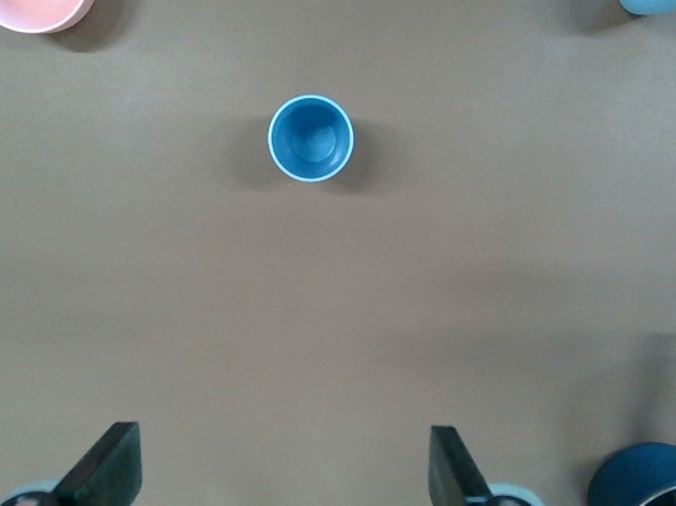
[request] What translation of the gripper, in its own frame, lands the fingertips on the blue cup at [311, 129] (cm)? Format: JSON Positive means right and down and forward.
[reply] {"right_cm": 0.3, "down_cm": -15.8, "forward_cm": 41.0}
